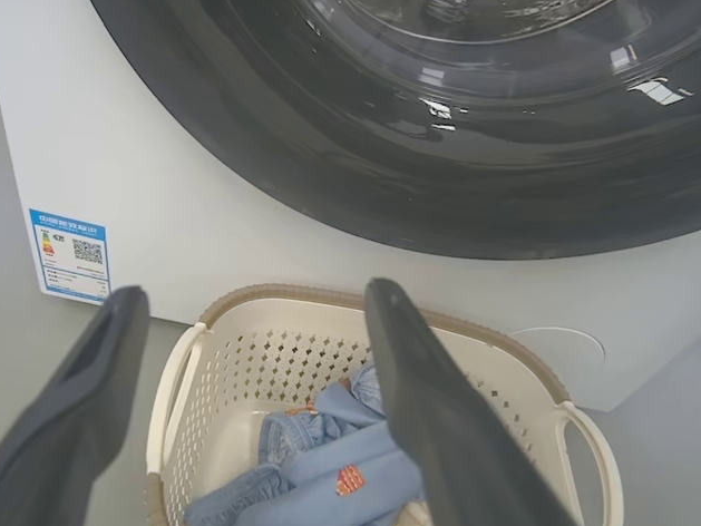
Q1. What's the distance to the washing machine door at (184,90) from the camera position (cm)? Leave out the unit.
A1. 29.7

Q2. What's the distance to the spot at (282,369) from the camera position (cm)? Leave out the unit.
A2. 48.5

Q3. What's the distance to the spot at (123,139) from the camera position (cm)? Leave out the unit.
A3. 35.9

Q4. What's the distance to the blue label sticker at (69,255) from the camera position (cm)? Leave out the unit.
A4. 45.5

